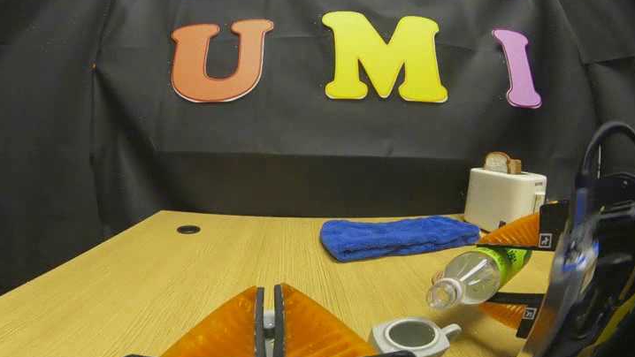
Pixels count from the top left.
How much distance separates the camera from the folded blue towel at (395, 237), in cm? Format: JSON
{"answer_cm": 50.6}
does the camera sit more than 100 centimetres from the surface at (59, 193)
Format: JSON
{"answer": false}
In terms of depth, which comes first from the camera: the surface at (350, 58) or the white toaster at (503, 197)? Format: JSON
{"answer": "white toaster at (503, 197)"}
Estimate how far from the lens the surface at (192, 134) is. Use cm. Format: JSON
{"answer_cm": 70.0}
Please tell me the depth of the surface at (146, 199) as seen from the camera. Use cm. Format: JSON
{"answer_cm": 73.3}
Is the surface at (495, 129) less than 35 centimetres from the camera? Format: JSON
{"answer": false}
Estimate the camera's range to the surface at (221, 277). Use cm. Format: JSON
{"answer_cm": 37.9}
